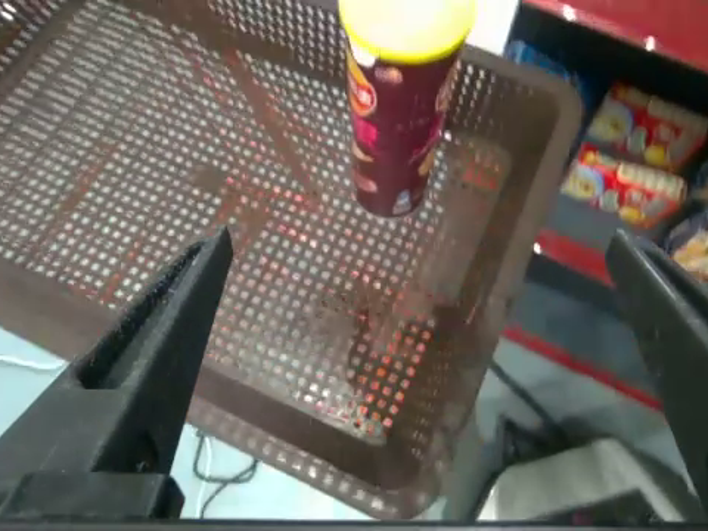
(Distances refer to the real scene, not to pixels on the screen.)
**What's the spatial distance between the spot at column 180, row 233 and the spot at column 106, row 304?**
roughly 8.6 centimeters

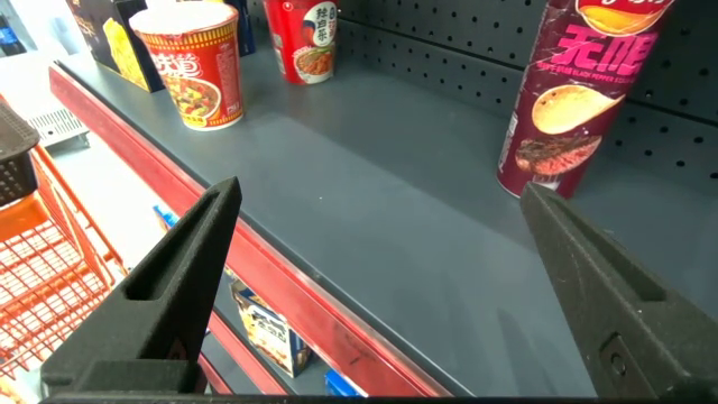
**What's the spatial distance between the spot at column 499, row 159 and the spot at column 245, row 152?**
roughly 23.7 centimeters

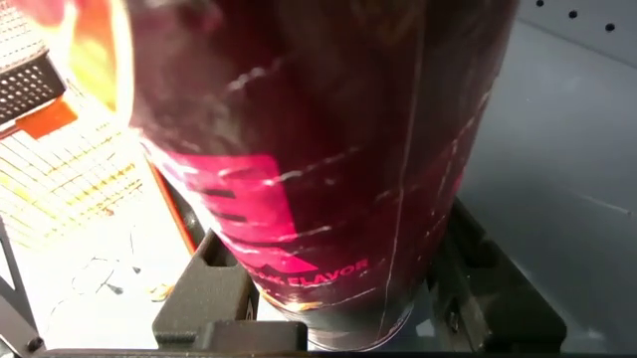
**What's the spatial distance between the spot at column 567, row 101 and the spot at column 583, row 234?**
roughly 10.3 centimeters

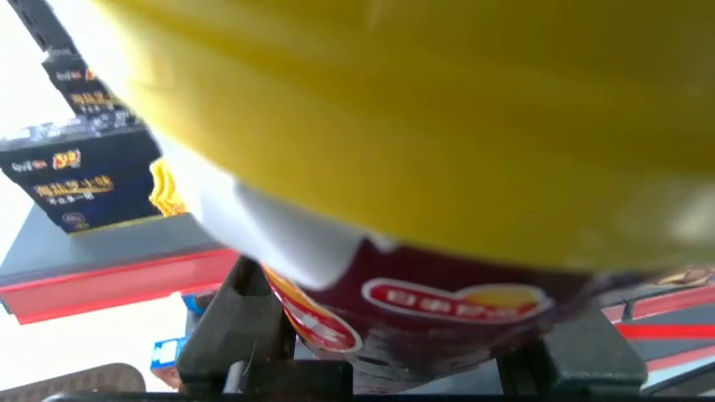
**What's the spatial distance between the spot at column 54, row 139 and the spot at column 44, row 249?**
roughly 12.0 centimeters

